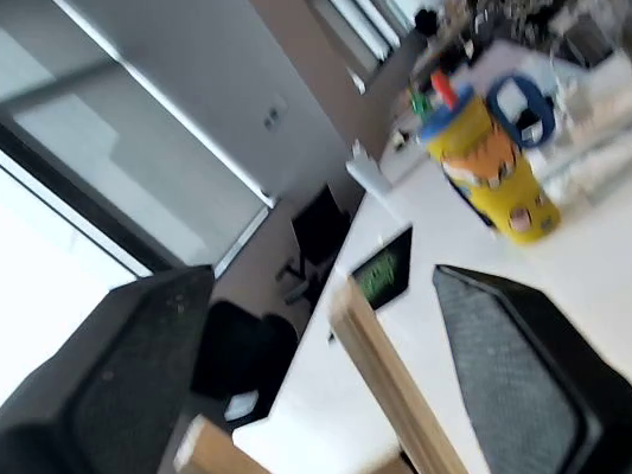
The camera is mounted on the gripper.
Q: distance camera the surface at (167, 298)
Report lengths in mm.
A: ~77 mm
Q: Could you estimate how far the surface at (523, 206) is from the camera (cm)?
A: ~48.9 cm
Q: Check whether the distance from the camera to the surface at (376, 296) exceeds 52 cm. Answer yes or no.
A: Yes
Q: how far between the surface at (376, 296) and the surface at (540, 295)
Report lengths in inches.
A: ~28.8 in
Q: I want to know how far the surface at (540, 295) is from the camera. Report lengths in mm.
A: ~71 mm
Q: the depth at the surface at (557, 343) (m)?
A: ~0.060 m
